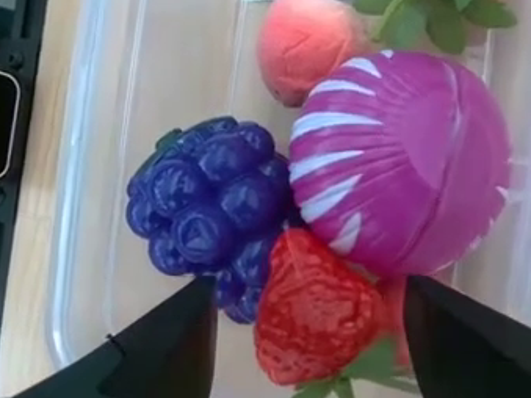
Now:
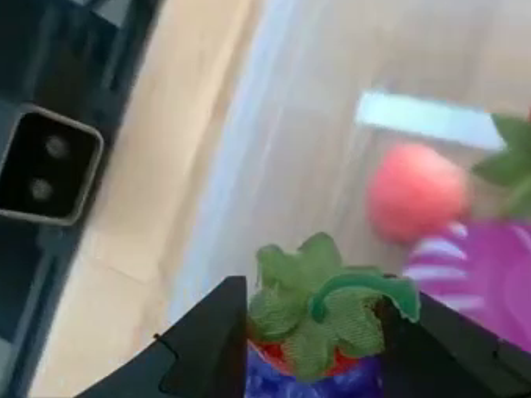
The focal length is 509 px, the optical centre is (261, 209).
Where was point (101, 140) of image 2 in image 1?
[16, 85]
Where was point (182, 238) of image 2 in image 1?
[118, 170]
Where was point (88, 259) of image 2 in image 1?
[29, 216]
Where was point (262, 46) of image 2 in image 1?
out of view
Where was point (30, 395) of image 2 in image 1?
out of view
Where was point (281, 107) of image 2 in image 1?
[194, 9]
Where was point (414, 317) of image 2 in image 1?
on the gripper
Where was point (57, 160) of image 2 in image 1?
out of view
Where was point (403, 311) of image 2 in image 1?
on the gripper
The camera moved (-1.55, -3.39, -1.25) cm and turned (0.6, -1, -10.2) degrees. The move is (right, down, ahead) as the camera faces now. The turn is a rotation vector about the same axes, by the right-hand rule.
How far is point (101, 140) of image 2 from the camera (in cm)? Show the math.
Same point in image 1: (16, 85)
Lens distortion: small
With the camera's turn undone = (16, 85) rotated by (-0.6, 1, 10.2) degrees = (52, 51)
Shift in y = 51 - 140 = -89 px
Pixels from centre = 51 - 209 = -158 px
Depth = (focal length * move down - pixels from centre * move ahead) / shift = (509 * (-3.39) - (-158) * (-1.25)) / (-89) = (-1725.51 - 197.5) / (-89) = -1923.01 / (-89) = 21.6 cm
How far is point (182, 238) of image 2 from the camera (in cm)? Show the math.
Same point in image 1: (118, 170)
Lens distortion: small
With the camera's turn undone = (118, 170) rotated by (-0.6, 1, 10.2) degrees = (136, 152)
Shift in y = 152 - 238 = -86 px
Pixels from centre = 152 - 209 = -57 px
Depth = (focal length * move down - pixels from centre * move ahead) / shift = (509 * (-3.39) - (-57) * (-1.25)) / (-86) = (-1725.51 - 71.25) / (-86) = -1796.76 / (-86) = 20.9 cm
